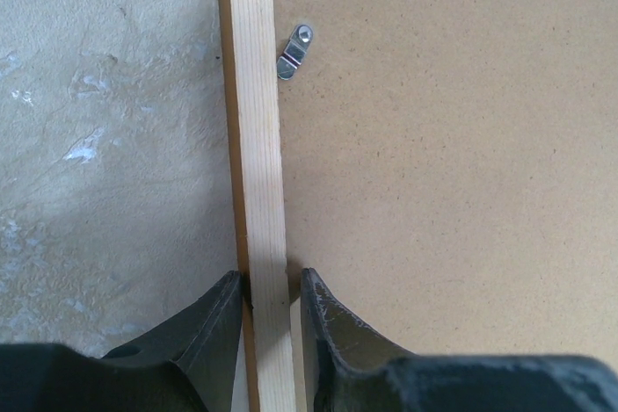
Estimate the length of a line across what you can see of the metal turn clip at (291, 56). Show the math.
Actual span ~ 2.4 cm
Opposite edges: (280, 77), (309, 26)
Apparent span = sqrt((309 - 280)**2 + (77 - 26)**2) = 59 px
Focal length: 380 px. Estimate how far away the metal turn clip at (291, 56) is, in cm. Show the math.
Depth = focal length * actual span / apparent span = 380 * 2.4 / 59 = 15.5 cm
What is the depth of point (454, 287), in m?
0.187
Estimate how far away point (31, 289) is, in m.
0.130
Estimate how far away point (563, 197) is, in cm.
20.1
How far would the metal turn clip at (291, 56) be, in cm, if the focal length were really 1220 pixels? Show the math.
Depth = focal length * actual span / apparent span = 1220 * 2.4 / 59 = 49.6 cm
